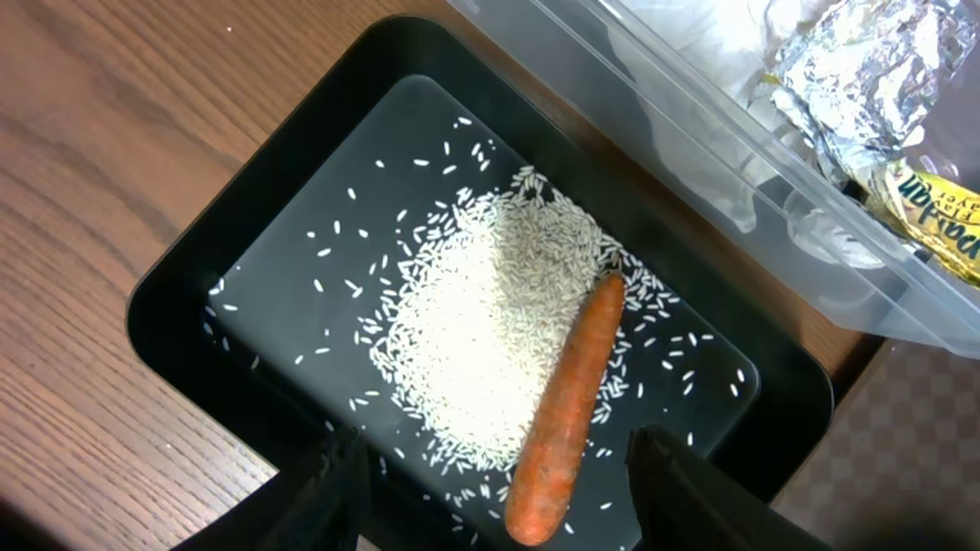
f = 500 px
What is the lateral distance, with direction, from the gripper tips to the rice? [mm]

8 mm to the left

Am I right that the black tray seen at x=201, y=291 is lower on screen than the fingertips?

no

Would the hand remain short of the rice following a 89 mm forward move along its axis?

yes

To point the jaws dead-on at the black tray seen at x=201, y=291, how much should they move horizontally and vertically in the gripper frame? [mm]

139 mm to the left, then 38 mm down

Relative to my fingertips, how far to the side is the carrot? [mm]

34 mm to the right

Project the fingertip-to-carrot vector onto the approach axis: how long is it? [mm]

109 mm

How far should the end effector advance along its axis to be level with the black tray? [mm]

137 mm

